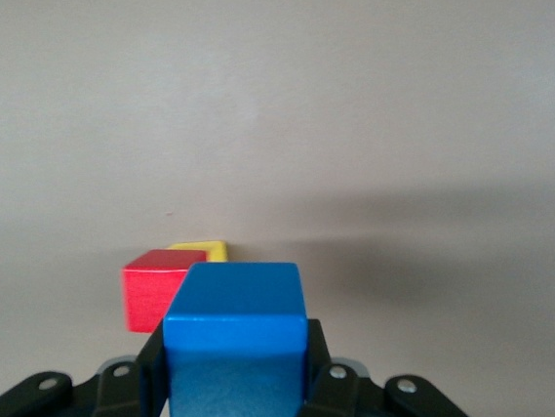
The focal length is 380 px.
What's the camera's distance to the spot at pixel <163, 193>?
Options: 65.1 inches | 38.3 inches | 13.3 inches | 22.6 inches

13.3 inches

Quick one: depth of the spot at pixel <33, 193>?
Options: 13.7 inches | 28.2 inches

13.7 inches

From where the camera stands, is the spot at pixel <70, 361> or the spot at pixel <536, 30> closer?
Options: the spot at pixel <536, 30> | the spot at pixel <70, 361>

the spot at pixel <536, 30>

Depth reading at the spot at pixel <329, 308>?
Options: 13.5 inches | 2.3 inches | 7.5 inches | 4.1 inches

13.5 inches

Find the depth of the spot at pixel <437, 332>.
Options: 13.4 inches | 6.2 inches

13.4 inches

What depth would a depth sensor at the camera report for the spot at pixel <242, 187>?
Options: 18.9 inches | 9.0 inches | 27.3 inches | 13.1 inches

13.1 inches

